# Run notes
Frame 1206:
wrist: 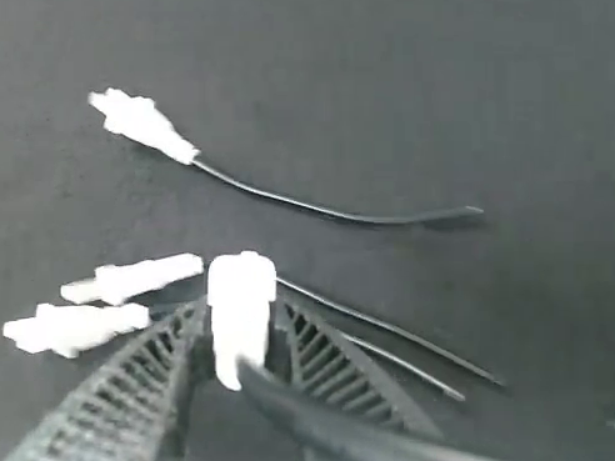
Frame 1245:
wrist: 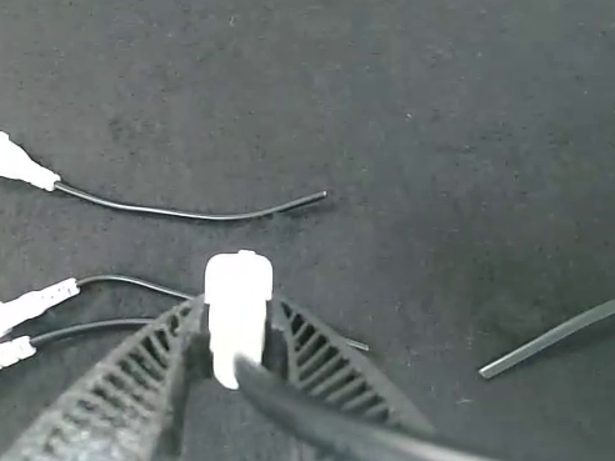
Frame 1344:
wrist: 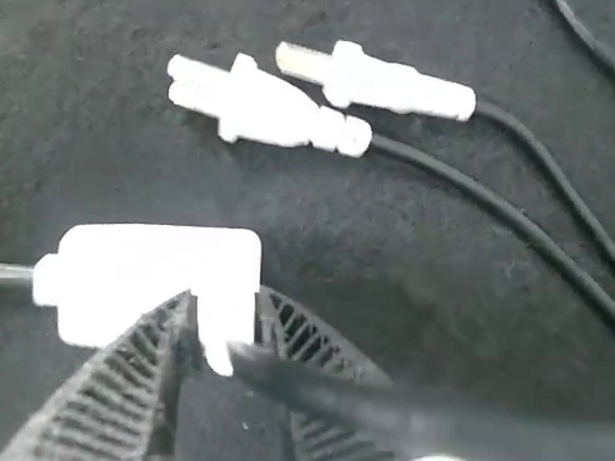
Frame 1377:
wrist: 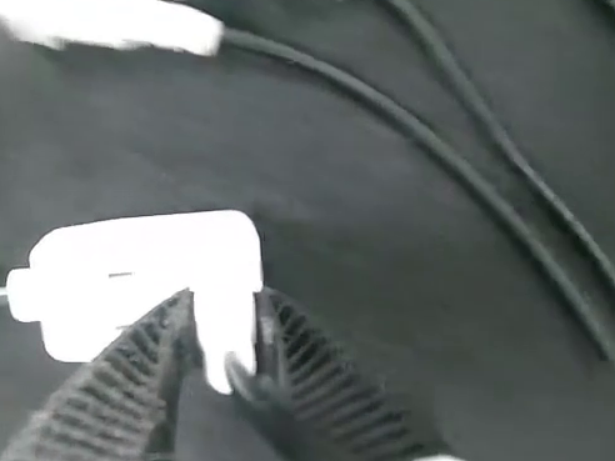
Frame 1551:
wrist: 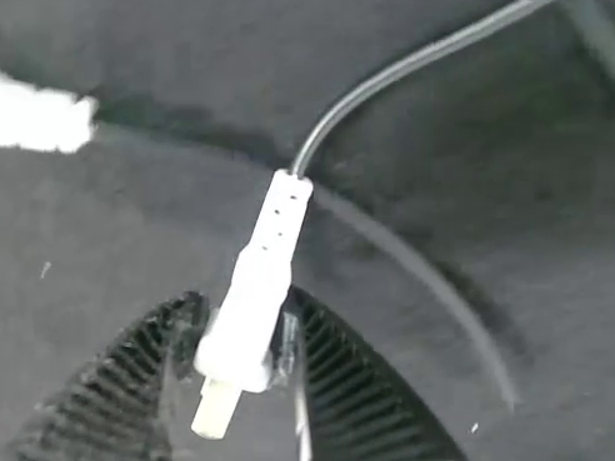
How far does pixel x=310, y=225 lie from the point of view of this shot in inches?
5.0 in
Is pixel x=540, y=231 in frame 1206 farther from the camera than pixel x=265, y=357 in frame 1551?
yes
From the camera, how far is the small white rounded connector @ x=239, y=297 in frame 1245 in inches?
4.8 in
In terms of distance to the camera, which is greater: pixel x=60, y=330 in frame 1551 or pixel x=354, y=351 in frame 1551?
pixel x=60, y=330 in frame 1551
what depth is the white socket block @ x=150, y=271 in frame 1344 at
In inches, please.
5.2 in
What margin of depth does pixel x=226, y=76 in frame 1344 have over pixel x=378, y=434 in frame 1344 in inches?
2.2 in
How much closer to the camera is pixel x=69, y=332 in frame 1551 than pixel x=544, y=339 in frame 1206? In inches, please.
2.0 in
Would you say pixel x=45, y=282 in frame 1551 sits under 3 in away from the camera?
no
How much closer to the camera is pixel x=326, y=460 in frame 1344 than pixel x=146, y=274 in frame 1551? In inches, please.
2.4 in
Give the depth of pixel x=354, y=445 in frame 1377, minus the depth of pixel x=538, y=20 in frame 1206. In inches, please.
-6.8 in
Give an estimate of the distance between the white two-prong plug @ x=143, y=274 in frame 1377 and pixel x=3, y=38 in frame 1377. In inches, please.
2.5 in
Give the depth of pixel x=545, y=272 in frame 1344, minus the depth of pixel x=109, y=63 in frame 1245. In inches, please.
-4.7 in
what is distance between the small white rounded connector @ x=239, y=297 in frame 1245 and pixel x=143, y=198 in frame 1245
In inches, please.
5.8 in
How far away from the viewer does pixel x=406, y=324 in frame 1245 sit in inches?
9.0 in
